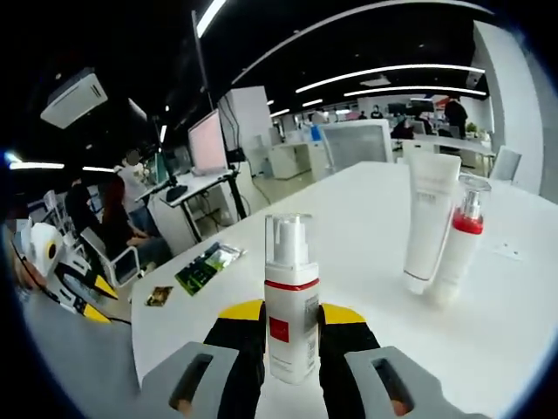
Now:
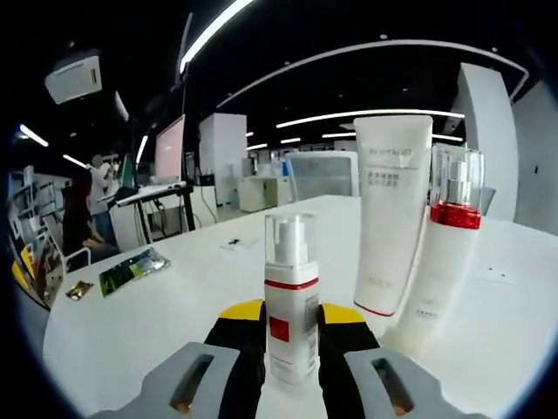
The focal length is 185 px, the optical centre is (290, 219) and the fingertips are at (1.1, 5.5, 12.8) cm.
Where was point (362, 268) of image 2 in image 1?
[410, 249]
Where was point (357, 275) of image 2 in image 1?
[407, 253]
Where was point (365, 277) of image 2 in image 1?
[412, 255]
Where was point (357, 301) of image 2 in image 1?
[407, 269]
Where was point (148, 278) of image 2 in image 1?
[231, 269]
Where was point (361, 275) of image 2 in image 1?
[409, 252]
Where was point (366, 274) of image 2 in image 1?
[413, 253]
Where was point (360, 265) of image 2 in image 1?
[408, 246]
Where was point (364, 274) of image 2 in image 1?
[411, 253]
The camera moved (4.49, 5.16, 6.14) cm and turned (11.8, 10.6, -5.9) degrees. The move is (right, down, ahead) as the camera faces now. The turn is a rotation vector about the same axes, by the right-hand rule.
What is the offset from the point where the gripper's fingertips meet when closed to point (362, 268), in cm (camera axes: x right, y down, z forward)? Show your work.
In image 1: (410, 249)
Lens distortion: too large to triangulate
Depth ≈ 13.6 cm
Right of the camera ≈ 5.7 cm
Down from the camera ≈ 3.9 cm
From the fingertips = (right, down, depth) - fingertips = (5.7, 3.9, 13.6) - (1.1, 5.5, 12.8) = (4.6, -1.6, 0.8) cm
Would the fingertips close on that exact spot? maybe
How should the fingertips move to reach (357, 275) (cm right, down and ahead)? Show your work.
In image 1: (407, 253)
Lens distortion: too large to triangulate
Depth ≈ 14.5 cm
Right of the camera ≈ 5.7 cm
Down from the camera ≈ 4.8 cm
From the fingertips = (right, down, depth) - fingertips = (5.7, 4.8, 14.5) - (1.1, 5.5, 12.8) = (4.6, -0.7, 1.7) cm
Would the fingertips close on that exact spot? no
